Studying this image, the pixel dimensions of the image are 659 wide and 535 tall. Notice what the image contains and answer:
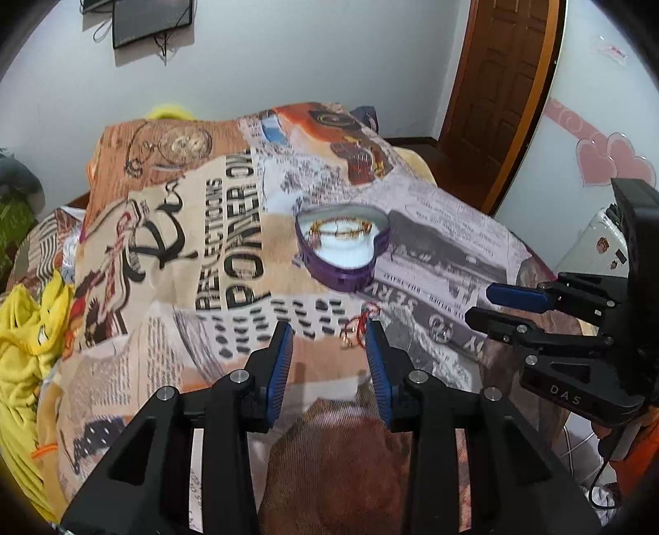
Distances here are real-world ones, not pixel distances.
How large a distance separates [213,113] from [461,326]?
1.422 metres

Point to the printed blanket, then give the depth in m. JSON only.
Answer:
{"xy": [214, 231], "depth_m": 0.271}

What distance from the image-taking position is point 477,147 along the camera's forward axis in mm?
1582

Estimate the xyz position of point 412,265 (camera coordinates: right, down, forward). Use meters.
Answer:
(0.086, 0.001, 0.256)

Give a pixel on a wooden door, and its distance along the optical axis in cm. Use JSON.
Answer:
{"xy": [498, 91], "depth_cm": 117.9}

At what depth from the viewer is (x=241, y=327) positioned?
0.621ft

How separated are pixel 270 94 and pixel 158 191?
1122 millimetres

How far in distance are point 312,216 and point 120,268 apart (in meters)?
0.226

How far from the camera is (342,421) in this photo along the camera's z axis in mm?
141

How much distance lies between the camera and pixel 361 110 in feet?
4.266

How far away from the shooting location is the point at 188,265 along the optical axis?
225 mm

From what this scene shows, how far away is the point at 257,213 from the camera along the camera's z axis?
273 millimetres

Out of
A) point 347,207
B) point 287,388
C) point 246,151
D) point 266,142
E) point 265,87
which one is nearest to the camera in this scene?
point 287,388

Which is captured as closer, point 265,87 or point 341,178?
point 341,178

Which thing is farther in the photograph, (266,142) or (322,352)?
(266,142)

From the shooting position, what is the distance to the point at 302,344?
186 millimetres

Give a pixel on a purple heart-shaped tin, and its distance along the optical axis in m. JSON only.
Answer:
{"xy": [342, 247], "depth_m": 0.247}

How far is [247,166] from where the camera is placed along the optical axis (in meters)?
0.342

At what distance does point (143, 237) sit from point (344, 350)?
0.806 feet

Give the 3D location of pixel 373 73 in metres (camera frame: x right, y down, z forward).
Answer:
(0.288, -1.258, 1.298)
